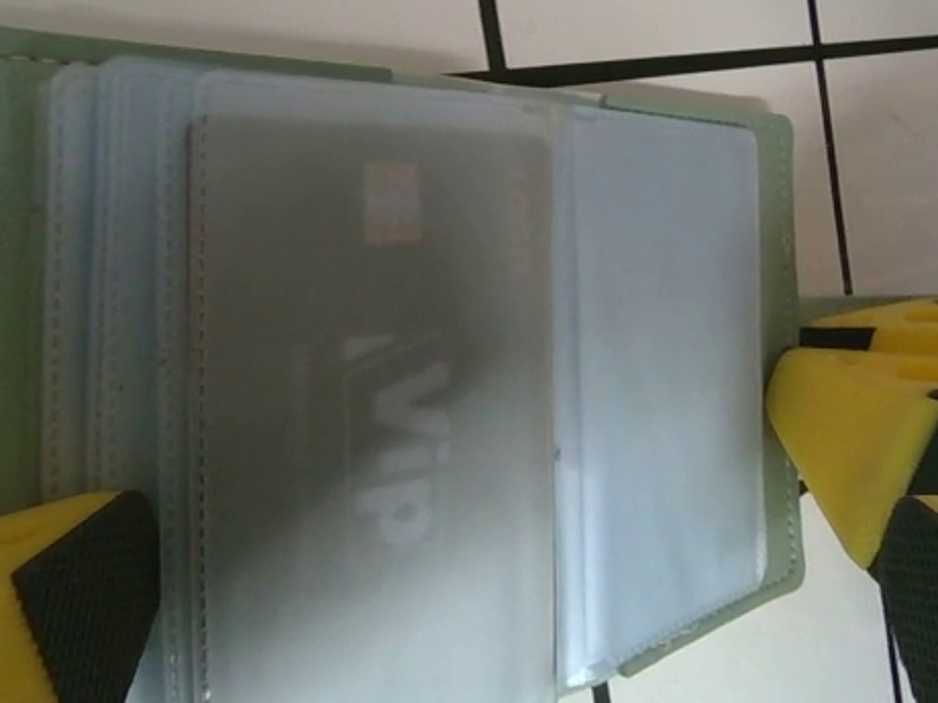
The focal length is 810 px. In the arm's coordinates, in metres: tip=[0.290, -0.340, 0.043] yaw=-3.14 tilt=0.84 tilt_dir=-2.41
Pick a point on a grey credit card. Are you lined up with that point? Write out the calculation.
Grey credit card: pixel (370, 418)
Spot straight below the gripper: (402, 489)
Offset right in the image ≈ -0.006 m
Offset up in the image ≈ 0.011 m
Image right, in the arm's axes = (cos(yaw), sin(yaw)) = (cos(-3.14), sin(-3.14)) = (-1.000, -0.002)
Image up, in the arm's axes = (-sin(yaw), cos(yaw)) = (0.002, -1.000)
Move = offset right × image right + offset up × image up = -0.006 × (-1.000, -0.002) + 0.011 × (0.002, -1.000) = (0.006, -0.011) m
Goal = tip + move = (0.290, -0.340) + (0.006, -0.011) = (0.296, -0.351) m
Length of the move = √(0.006² + (-0.011)²) = 0.013 m
Lined up (within 0.02 m)? 0.013 < 0.02, so yes
